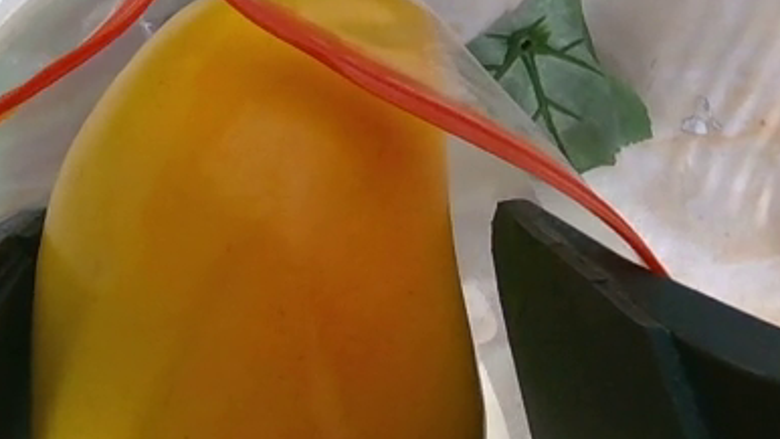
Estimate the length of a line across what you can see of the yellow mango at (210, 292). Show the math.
Real size: about 6.1 cm
Endpoints: (37, 292), (459, 292)
Apparent size = 459 - 37 = 422 px
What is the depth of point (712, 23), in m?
0.25
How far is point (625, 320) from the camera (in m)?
0.09
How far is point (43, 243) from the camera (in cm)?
12.1
